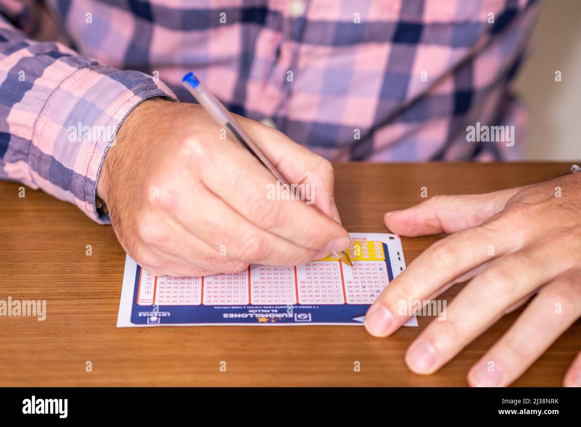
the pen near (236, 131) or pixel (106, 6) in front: The pen near (236, 131)
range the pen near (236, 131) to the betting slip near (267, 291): 9.6 cm
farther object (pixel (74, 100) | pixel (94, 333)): Pixel (74, 100)
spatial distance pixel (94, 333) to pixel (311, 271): 13.1 cm
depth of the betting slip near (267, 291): 47.8 cm
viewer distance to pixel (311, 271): 49.4 cm
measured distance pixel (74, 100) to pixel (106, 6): 14.2 cm
